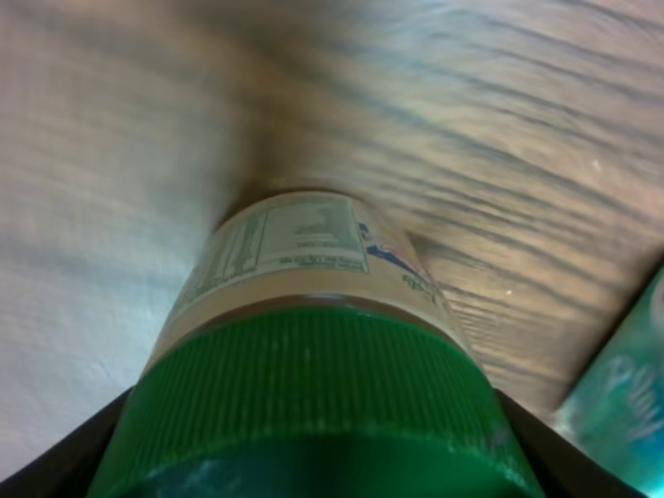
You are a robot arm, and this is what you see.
Looking through the gripper camera, what's the vertical distance between the gripper's aim line and the green lid?
Answer:
32 mm up
Please tell me the depth of the green lid as seen from the camera.
Answer:
54 mm
